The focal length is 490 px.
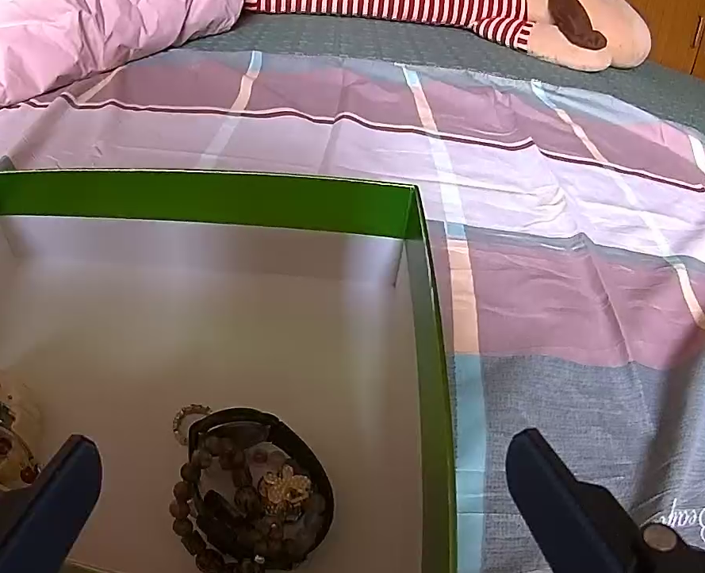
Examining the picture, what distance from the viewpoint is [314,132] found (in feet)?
1.47

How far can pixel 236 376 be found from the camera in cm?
24.2

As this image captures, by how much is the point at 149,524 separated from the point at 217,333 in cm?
11.3

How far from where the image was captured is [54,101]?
1.508 ft

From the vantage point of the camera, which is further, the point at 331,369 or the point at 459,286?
the point at 459,286

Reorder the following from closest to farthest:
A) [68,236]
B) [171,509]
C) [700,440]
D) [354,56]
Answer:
[171,509] < [700,440] < [68,236] < [354,56]

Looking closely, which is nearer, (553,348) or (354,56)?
(553,348)

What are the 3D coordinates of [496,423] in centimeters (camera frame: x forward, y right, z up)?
(23.5, 7.4, -6.9)

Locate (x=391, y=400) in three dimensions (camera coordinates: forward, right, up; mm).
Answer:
(241, 20, -57)

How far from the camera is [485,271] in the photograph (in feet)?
1.05

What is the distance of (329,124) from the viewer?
462 millimetres

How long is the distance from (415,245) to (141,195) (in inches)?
6.05

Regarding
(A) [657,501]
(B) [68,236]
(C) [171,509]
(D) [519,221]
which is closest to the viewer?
(C) [171,509]

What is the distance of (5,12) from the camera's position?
442mm

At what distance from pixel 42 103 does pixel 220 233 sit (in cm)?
42.1

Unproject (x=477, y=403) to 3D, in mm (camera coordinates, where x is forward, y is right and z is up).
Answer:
(244, 66, -60)

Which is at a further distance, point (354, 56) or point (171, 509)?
point (354, 56)

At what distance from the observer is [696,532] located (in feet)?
0.62

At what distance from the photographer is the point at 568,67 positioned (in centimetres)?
75.7

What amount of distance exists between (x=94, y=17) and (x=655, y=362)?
0.70 metres

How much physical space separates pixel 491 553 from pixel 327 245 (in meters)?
0.18

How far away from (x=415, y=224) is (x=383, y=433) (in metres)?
0.10

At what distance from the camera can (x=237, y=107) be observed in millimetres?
481
